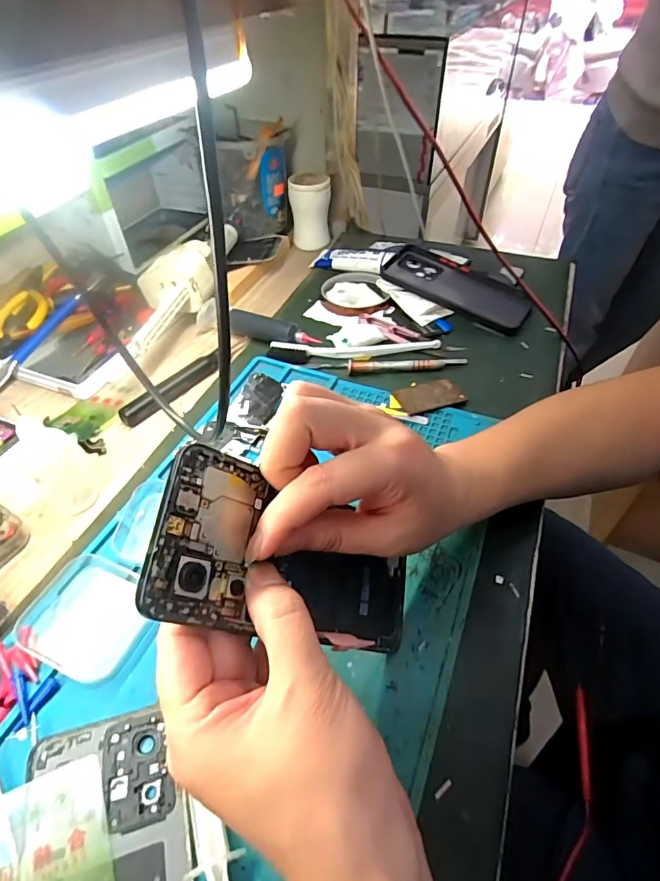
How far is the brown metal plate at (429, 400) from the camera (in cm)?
43.0
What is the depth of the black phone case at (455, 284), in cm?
53.1
